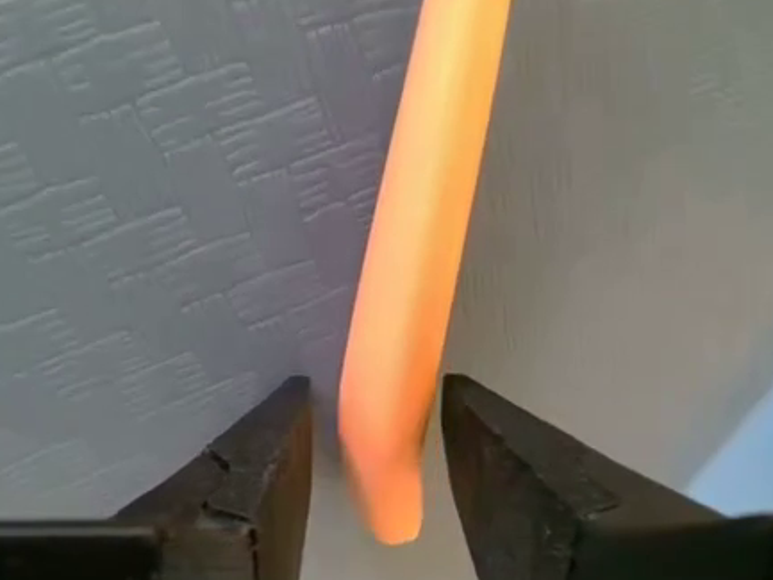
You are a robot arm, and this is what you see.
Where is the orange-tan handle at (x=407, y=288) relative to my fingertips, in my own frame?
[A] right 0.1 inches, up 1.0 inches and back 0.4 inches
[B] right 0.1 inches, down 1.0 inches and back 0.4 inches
[A]
